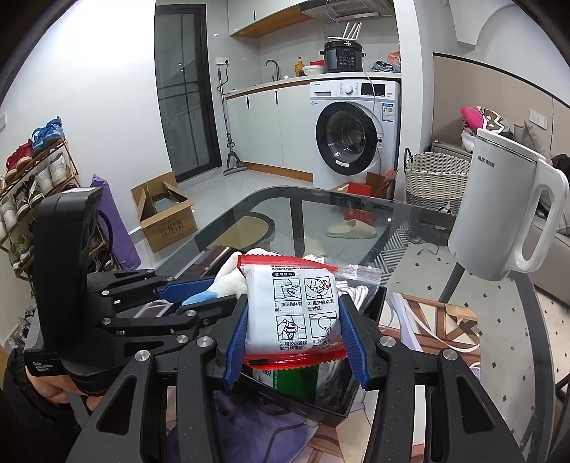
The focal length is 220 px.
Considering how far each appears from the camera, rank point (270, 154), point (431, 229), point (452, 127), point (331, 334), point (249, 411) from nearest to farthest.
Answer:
point (331, 334) < point (249, 411) < point (431, 229) < point (452, 127) < point (270, 154)

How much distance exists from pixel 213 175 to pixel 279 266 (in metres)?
2.426

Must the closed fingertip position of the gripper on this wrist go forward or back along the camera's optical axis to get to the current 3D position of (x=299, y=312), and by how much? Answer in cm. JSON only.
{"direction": "back", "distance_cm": 2.5}

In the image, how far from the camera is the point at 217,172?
223.4 centimetres

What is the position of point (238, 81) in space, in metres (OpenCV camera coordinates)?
(-0.632, -1.840, 1.865)

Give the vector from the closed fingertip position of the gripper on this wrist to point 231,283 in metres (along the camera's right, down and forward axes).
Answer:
(-0.056, -0.005, 0.049)

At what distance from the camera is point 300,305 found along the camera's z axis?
0.349 feet

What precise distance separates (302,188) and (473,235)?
429 millimetres

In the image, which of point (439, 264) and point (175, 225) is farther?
point (175, 225)

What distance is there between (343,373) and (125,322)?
165 millimetres

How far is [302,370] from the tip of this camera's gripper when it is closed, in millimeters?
60

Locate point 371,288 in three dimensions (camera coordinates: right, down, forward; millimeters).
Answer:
(65, 36, 180)

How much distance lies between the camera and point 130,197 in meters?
1.117

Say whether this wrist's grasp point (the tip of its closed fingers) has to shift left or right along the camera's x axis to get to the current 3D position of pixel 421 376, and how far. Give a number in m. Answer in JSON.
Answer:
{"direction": "right", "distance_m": 0.046}

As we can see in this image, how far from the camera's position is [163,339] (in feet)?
0.333

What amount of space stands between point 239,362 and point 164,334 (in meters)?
0.070

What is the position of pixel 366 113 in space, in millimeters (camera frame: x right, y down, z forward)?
(395, -747, 1012)

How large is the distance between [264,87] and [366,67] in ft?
2.971

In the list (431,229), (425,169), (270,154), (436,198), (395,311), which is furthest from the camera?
(270,154)

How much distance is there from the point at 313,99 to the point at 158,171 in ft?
3.790

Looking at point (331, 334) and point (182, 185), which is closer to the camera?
point (331, 334)

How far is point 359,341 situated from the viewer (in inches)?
3.09

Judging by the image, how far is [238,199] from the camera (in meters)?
1.661

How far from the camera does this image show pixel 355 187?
1.125m

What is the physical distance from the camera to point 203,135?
1.946 meters

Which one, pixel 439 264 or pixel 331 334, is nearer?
pixel 331 334

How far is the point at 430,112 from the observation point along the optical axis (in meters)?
1.065
